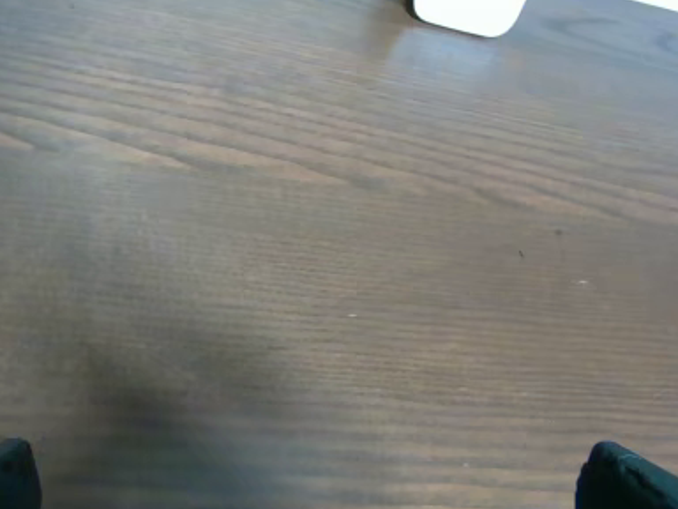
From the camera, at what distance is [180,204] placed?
0.272m

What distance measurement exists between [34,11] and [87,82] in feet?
0.225

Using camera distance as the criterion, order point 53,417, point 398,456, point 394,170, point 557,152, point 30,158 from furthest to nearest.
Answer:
point 557,152 > point 394,170 > point 30,158 > point 398,456 > point 53,417

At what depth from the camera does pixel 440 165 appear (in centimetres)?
35.3

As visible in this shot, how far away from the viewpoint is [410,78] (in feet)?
1.323

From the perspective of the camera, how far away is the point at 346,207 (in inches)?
12.01

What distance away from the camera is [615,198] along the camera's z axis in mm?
390

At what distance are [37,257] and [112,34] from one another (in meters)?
0.168

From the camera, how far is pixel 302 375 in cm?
23.6

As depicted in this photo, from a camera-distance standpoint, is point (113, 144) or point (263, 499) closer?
point (263, 499)

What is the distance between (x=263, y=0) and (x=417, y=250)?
229mm

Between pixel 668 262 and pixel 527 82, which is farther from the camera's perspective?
pixel 527 82

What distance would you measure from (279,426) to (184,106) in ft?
0.612

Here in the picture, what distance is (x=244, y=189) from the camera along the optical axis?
0.952ft

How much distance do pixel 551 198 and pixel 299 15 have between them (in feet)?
0.704

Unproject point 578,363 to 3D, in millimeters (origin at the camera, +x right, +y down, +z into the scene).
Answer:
(118, 54, 288)

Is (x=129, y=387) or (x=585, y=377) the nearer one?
(x=129, y=387)

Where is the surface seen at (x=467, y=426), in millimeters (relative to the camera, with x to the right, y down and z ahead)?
(54, 73, 246)

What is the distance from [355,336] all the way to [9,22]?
263 mm

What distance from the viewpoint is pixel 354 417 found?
0.758ft

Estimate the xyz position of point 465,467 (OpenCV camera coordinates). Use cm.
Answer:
(5.1, 8.7, 23.4)

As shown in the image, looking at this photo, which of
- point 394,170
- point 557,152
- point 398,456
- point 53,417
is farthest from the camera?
point 557,152

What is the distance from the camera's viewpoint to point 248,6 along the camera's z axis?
39.9cm
